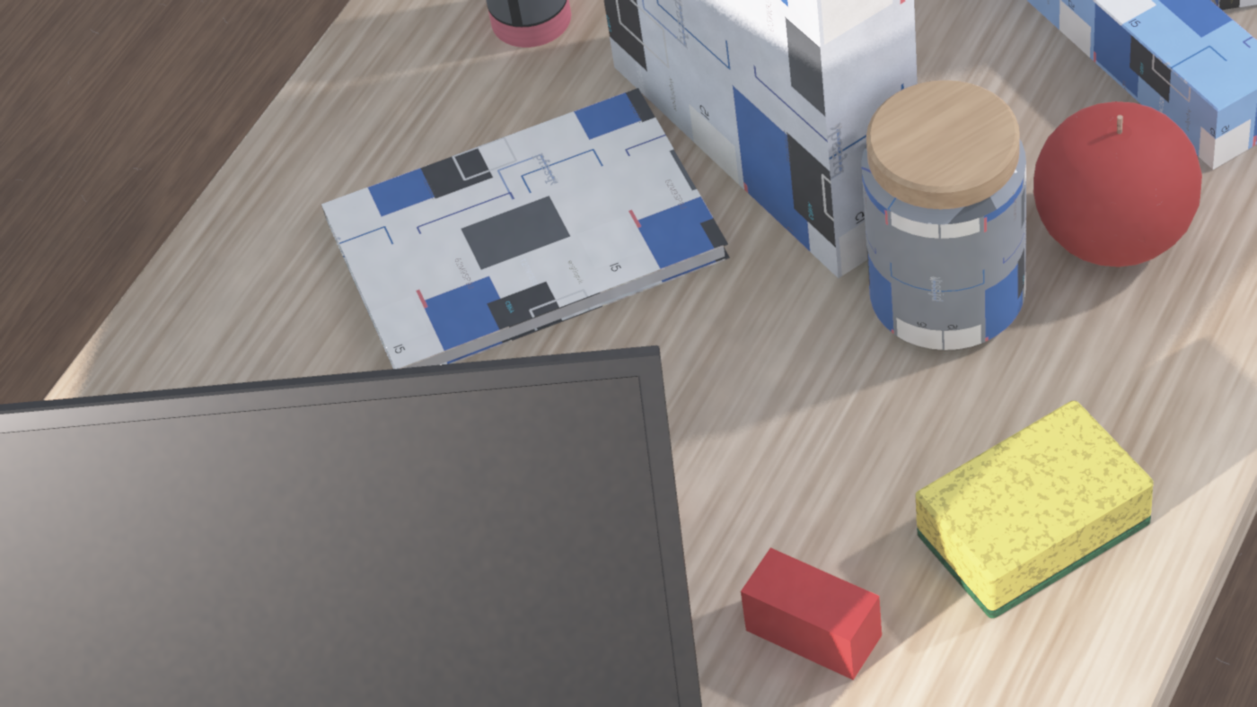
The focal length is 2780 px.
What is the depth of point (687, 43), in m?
1.34
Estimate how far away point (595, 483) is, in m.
1.09
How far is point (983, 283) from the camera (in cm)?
126.7
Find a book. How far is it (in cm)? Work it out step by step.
Location: (523, 232)
Endpoints: (360, 294), (685, 170)
Apparent span = √((685 - 360)² + (294 - 170)²) = 348 px
Real span ≈ 17.3 cm
Depth = focal length × real span / apparent span = 2780 × 17.3 / 348 = 138.2 cm
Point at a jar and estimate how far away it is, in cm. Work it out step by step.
Location: (944, 214)
Endpoints: (943, 80), (943, 349)
Apparent span = 349 - 80 = 269 px
Real span ≈ 12.9 cm
Depth = focal length × real span / apparent span = 2780 × 12.9 / 269 = 133.3 cm
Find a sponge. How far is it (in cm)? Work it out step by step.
Location: (1033, 508)
Endpoints: (942, 563), (1125, 452)
Apparent span = √((1125 - 942)² + (563 - 452)²) = 214 px
Real span ≈ 9.4 cm
Depth = focal length × real span / apparent span = 2780 × 9.4 / 214 = 122.1 cm
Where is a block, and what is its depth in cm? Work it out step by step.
Location: (812, 613)
Endpoints: (746, 583), (877, 643)
Apparent span = √((877 - 746)² + (643 - 583)²) = 144 px
Real span ≈ 6.2 cm
Depth = focal length × real span / apparent span = 2780 × 6.2 / 144 = 119.7 cm
